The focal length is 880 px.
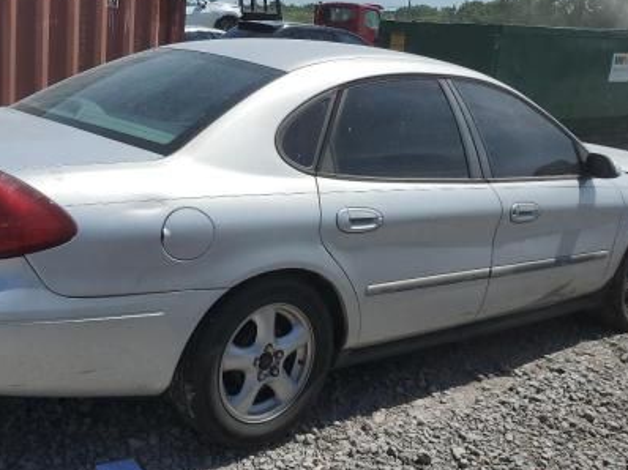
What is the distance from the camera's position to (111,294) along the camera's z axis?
2.84 meters

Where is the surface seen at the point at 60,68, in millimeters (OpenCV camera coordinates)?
(-2325, -1530, 7946)

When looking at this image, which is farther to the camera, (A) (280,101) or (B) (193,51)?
(B) (193,51)

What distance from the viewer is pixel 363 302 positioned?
3594 millimetres

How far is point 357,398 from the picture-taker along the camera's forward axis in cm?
403

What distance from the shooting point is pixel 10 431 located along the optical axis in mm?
3302

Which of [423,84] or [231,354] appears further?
[423,84]

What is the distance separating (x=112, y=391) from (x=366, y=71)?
173cm

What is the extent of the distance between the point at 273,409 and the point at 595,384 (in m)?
1.87

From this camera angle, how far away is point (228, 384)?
334 cm

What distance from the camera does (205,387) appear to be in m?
3.16

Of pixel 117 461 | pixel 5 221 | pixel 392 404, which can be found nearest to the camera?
pixel 5 221

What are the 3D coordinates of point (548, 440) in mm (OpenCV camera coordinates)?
(995, 878, 3854)

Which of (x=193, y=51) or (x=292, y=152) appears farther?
(x=193, y=51)

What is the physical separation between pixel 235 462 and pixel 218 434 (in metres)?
0.15

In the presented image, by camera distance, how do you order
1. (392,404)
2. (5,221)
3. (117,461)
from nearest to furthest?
(5,221)
(117,461)
(392,404)

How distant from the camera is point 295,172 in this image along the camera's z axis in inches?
132

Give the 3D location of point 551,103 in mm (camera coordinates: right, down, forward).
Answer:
(3296, -1837, 12560)

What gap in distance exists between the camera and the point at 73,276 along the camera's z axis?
277cm

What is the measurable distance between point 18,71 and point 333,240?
5267 mm

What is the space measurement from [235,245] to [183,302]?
27 cm

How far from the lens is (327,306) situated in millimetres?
3534

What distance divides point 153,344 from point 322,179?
3.10 feet
